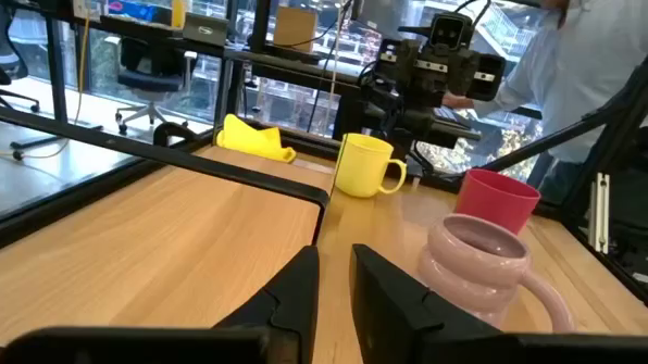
<question>Estimate the sideways and vertical offset of the handle at (533, 283) from the gripper's line of sight. Use a full sentence.</question>
<answer>For a straight-on approach to the handle at (533, 283), shift the end effector 0.166 meters right and 0.096 meters down.</answer>
<question>Approach-axis distance from fingertips to the lilac mug, please. Use a full sentence.</question>
<answer>The axial distance from the jaws to the lilac mug is 0.146 meters.</answer>
<question>The lilac mug, left of the hand or right of it? Use a full sentence.</question>
<answer>The side of the gripper that the lilac mug is on is the right.</answer>
<question>Which side of the fingers is the red cup on, and how far over? Use a full sentence.</question>
<answer>To be in line with the red cup, the fingertips should slide 0.190 meters right.</answer>
<question>How far forward must the end effector still travel before its fingertips come level with the red cup? Use a full sentence.</question>
<answer>The along-axis distance from the fingertips to the red cup works out to 0.244 meters.</answer>
